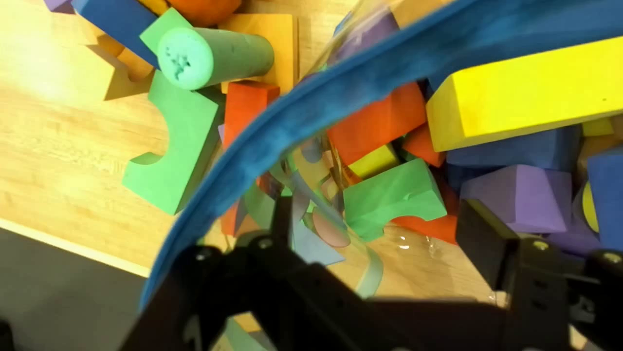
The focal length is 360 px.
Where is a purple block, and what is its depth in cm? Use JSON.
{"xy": [524, 191], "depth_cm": 22.4}
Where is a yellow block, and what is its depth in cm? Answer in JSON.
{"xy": [528, 94], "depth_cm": 18.5}
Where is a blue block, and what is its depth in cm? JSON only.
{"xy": [122, 17], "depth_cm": 28.9}
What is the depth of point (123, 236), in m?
0.50
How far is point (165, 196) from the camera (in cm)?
41.2
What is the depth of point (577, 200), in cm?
22.4
